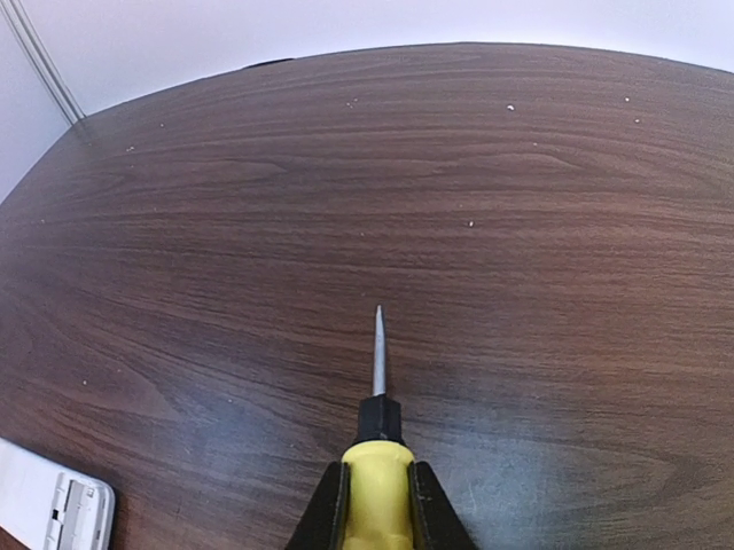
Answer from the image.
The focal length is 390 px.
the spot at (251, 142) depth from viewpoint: 316 mm
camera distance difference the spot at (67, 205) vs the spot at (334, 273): 139 mm
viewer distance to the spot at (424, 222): 216 mm
